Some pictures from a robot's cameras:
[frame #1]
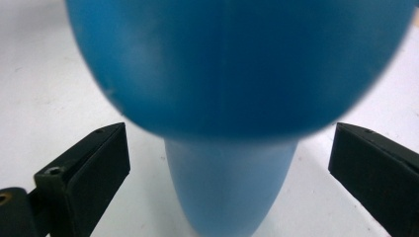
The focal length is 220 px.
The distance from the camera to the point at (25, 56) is 0.27 metres.
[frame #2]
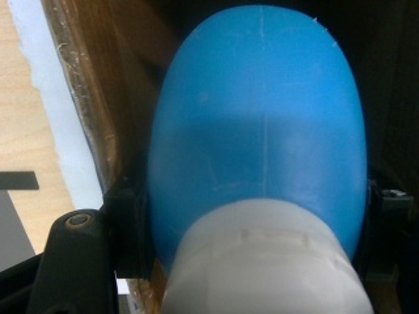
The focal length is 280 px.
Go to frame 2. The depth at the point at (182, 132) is 0.07 metres.
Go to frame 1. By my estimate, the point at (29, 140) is 0.19 metres from the camera.
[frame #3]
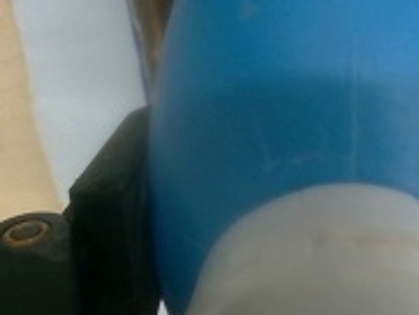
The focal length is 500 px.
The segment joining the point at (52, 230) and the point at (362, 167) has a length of 0.04 metres.
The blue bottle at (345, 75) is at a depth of 0.07 metres.
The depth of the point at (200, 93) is 0.07 metres.
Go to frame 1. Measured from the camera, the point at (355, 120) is 0.19 metres away.
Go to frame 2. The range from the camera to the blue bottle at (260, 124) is 0.07 metres.
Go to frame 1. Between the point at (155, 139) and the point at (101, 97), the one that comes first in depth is the point at (155, 139).
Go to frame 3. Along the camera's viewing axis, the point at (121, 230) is 0.08 metres out.
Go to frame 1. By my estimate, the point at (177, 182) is 0.16 metres from the camera.
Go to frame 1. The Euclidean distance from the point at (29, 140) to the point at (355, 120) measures 0.29 metres.
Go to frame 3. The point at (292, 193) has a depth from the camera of 0.07 metres.
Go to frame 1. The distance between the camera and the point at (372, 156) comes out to 0.07 metres.
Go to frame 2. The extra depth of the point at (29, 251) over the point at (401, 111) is 1.06 metres.
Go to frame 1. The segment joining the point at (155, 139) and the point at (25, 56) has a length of 0.22 metres.
